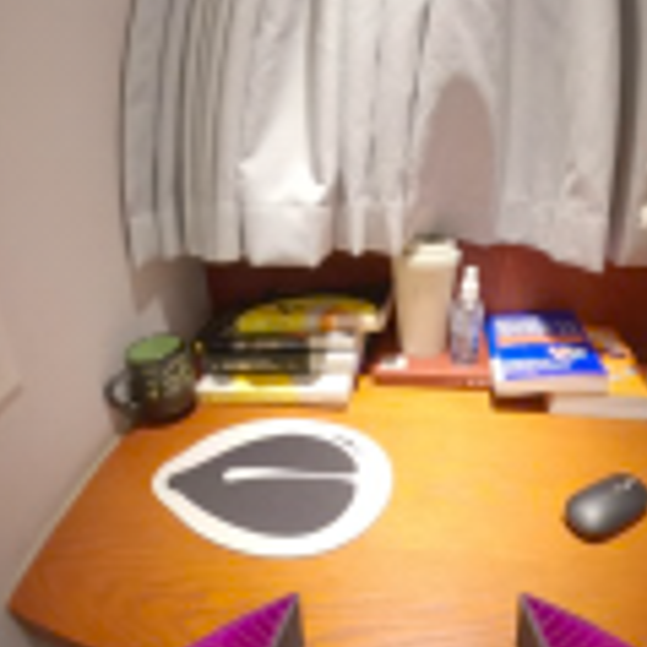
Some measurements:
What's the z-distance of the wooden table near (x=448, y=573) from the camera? About 34.9 cm
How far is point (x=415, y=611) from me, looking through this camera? About 31.9 cm
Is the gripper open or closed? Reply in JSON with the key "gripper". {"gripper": "open"}
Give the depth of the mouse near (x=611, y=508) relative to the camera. About 35.9 cm
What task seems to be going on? The gripper seems to be about to handle or tidy something on the desk, but the exact task isn't clear.
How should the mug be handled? Grip it firmly by its handle or sides and keep it upright in case there is something in it.
